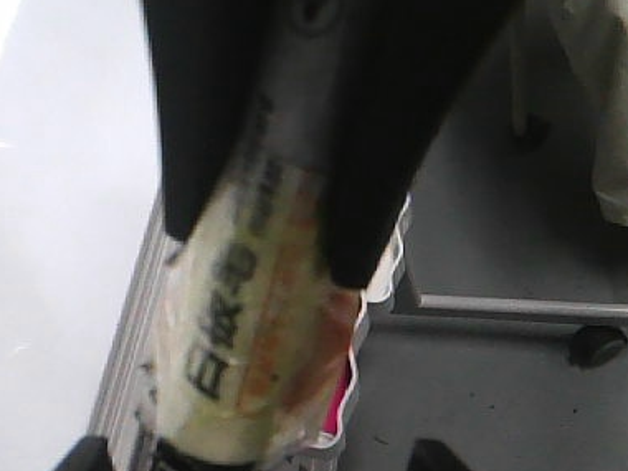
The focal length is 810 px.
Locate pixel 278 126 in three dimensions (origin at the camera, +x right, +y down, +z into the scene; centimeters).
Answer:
(-0.4, -1.2, 9.2)

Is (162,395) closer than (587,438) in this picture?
Yes

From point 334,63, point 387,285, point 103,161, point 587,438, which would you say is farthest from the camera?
point 587,438

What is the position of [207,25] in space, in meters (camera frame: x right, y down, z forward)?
(-0.011, -0.022, 0.086)

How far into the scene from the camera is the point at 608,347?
3.572 feet

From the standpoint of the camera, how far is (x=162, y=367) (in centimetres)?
11.1

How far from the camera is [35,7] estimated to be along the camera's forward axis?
11.88 inches

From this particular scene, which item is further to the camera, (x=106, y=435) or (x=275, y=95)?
(x=106, y=435)

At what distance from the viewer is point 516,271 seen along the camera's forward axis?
1.177 m

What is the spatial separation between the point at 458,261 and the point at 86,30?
3.102ft

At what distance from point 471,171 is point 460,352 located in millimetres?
293

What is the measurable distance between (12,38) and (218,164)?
8.92 inches

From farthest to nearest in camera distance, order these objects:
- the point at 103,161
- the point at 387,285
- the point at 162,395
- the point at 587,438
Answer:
the point at 587,438, the point at 387,285, the point at 103,161, the point at 162,395

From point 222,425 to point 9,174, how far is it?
20.1 centimetres

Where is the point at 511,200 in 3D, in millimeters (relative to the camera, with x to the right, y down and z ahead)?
(291, -51, 1237)

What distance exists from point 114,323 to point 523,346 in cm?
93.4

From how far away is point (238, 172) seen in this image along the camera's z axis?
0.318 feet

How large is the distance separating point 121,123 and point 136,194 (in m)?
0.029

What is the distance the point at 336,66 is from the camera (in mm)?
87

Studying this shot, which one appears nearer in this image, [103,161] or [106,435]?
[106,435]

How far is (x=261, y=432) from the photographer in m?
0.108

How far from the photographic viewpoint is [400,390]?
1142mm

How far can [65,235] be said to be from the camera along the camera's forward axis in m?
0.285
